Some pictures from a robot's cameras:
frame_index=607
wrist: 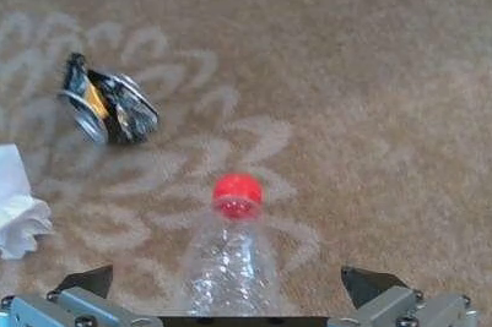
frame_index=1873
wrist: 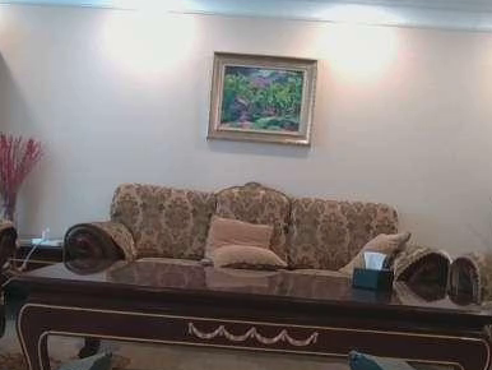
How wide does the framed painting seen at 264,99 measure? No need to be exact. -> About 79 cm
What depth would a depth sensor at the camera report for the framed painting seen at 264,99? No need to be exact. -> About 382 cm
